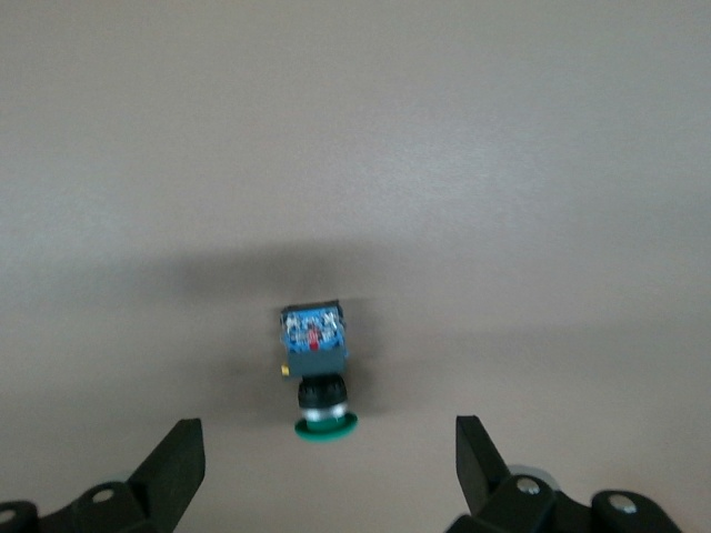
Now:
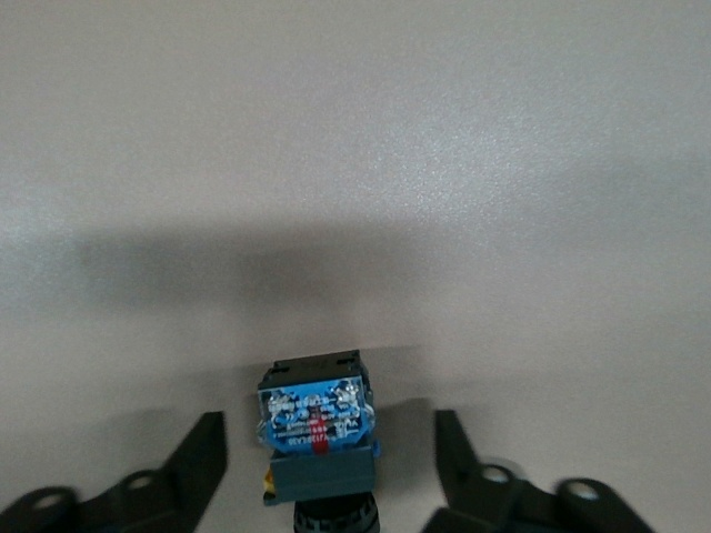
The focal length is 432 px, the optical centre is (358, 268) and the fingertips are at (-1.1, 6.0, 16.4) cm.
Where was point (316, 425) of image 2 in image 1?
[312, 334]
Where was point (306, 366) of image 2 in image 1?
[307, 305]
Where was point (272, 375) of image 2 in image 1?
[288, 309]
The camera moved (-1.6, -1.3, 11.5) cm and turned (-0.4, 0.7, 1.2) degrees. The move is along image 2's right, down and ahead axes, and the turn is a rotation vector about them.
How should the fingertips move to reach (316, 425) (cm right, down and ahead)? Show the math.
Match in image 1: (312, 334)
Lens distortion: small
Corrected for the turn = (312, 334) rotated by (0.4, -0.7, -1.2) degrees = (308, 332)
Parallax in y = 332 - 425 = -93 px
Pixels from centre = 332 - 268 = 64 px
Depth = (focal length · move down - pixels from centre · move ahead) / parallax = (432 · (-1.3) - 64 · 11.5) / (-93) = (-561.6 - 736) / (-93) = -1297.6 / (-93) = 14.0 cm
Right of the camera = (x - centre x) · depth / focal length = (316 - 358) · 14.0 / 432 = -1.4 cm
Down from the camera = (y - centre y) · depth / focal length = (425 - 268) · 14.0 / 432 = 5.1 cm
Offset = (right, down, depth) - fingertips = (-1.4, 5.1, 14.0) - (-1.1, 6.0, 16.4) = (-0.3, -0.9, -2.4) cm
Would the fingertips close on that exact spot? maybe
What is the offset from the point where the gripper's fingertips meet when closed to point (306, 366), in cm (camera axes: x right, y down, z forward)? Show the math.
Match in image 1: (307, 305)
Lens distortion: small
Corrected for the turn = (307, 305) rotated by (0.4, -0.7, -1.2) degrees = (302, 303)
Parallax in y = 303 - 366 = -63 px
Pixels from centre = 303 - 268 = 35 px
Depth = (focal length · move down - pixels from centre · move ahead) / parallax = (432 · (-1.3) - 35 · 11.5) / (-63) = (-561.6 - 402.5) / (-63) = -964.1 / (-63) = 15.3 cm
Right of the camera = (x - centre x) · depth / focal length = (306 - 358) · 15.3 / 432 = -1.8 cm
Down from the camera = (y - centre y) · depth / focal length = (366 - 268) · 15.3 / 432 = 3.5 cm
Offset = (right, down, depth) - fingertips = (-1.8, 3.5, 15.3) - (-1.1, 6.0, 16.4) = (-0.7, -2.5, -1.1) cm
Would the fingertips close on that exact spot? no
